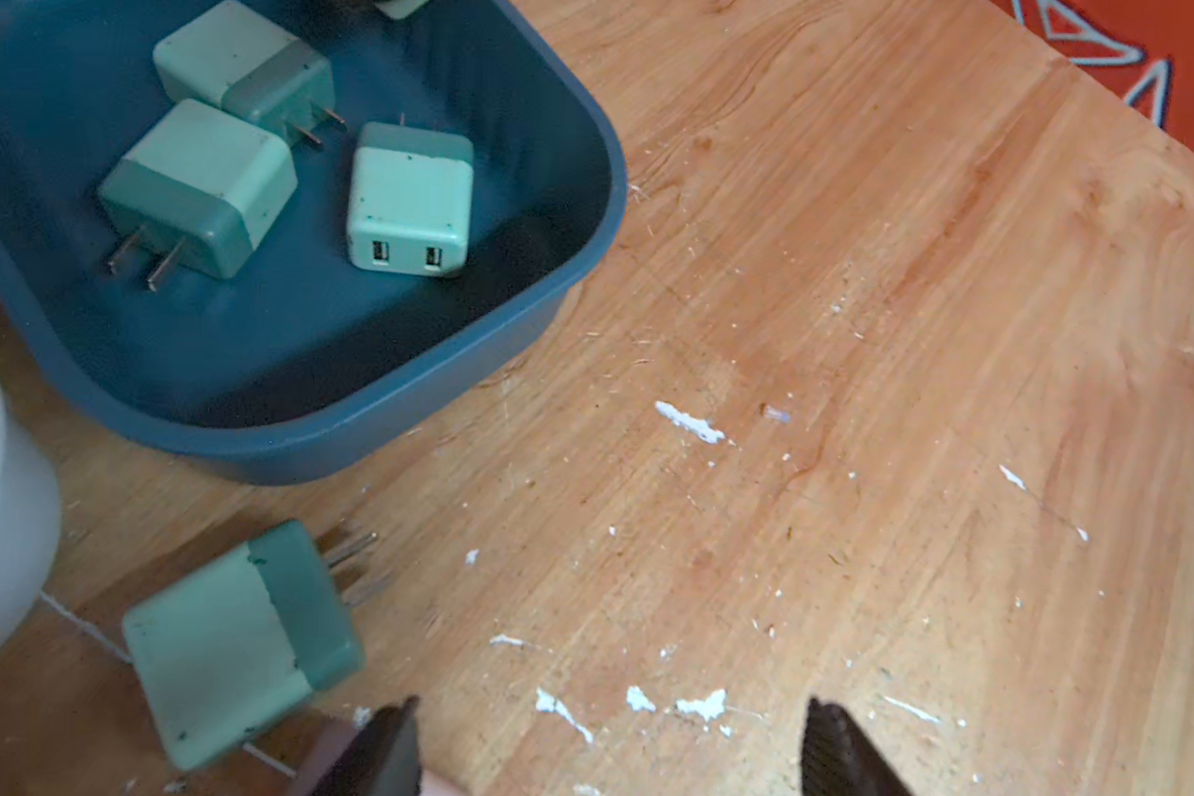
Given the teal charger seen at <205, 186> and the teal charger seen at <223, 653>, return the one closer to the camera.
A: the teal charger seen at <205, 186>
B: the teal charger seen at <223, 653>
B
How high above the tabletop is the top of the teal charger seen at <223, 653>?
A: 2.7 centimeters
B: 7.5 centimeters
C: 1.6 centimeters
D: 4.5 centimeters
A
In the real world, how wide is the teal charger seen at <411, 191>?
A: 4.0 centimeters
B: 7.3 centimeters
A
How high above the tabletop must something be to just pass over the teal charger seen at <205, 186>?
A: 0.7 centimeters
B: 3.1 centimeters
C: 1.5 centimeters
B
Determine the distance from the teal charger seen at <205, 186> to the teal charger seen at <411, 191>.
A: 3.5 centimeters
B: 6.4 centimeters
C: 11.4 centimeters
B
